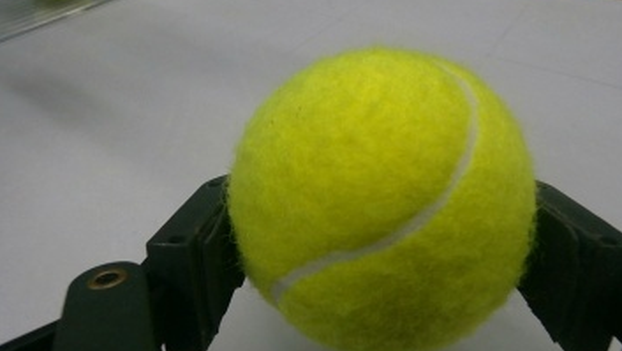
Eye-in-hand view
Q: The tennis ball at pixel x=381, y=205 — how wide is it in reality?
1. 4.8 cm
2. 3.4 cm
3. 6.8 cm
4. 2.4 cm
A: 1. 4.8 cm
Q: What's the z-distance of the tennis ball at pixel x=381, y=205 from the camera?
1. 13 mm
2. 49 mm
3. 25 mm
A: 2. 49 mm
